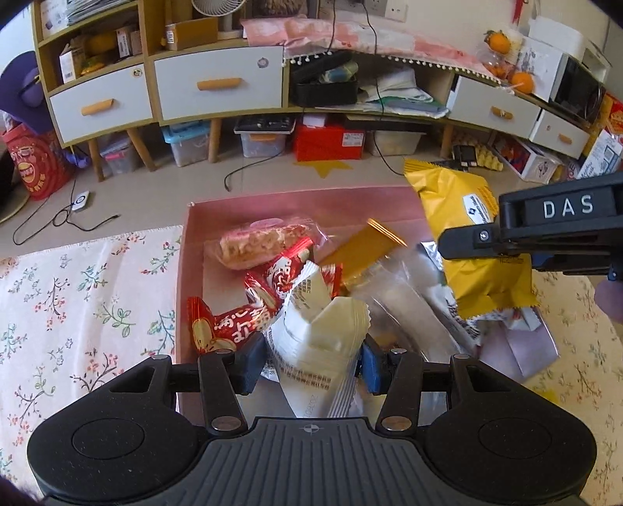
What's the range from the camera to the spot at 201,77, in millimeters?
The depth is 630 millimeters.
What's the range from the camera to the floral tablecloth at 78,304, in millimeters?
The depth is 198 millimeters.
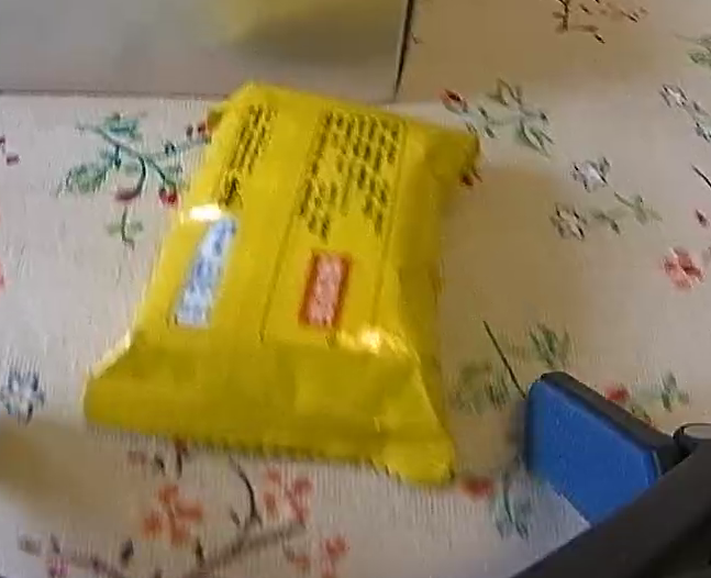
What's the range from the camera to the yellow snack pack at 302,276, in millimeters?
The depth is 145 millimeters.
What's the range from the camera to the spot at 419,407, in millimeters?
The depth is 140 millimeters.
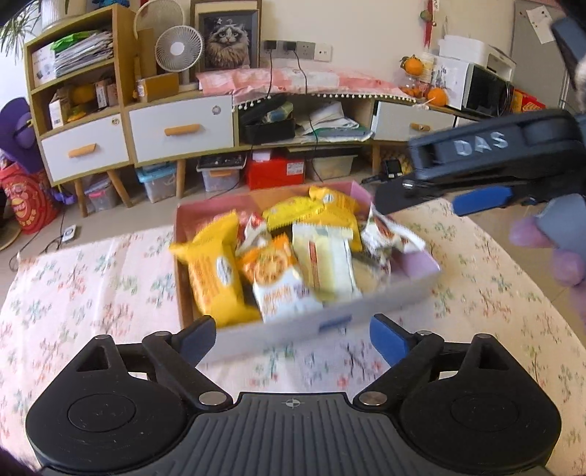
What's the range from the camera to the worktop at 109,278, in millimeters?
The depth is 278 millimeters.
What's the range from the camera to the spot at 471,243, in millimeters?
The depth is 364 millimeters.
